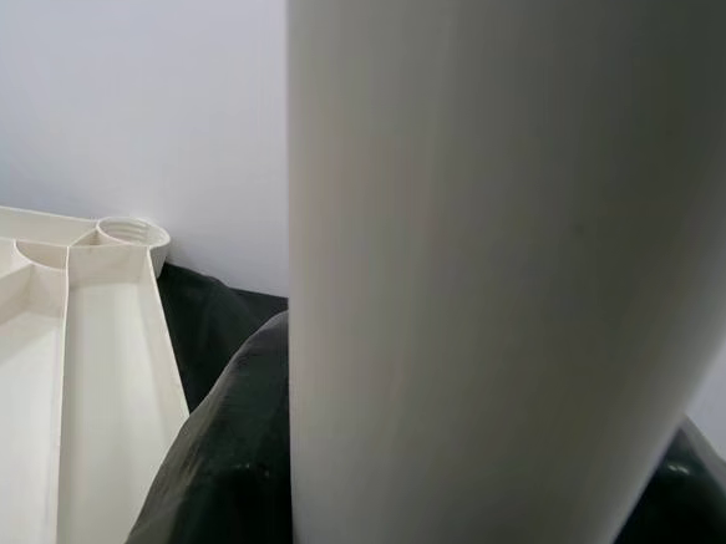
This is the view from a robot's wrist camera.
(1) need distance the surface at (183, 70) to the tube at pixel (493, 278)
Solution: They're about 45.0 cm apart.
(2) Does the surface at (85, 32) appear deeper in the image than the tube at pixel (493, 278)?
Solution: yes
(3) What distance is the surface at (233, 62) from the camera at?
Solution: It's 43.2 cm away.
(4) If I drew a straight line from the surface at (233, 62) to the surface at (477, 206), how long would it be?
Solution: Approximately 44.0 cm.
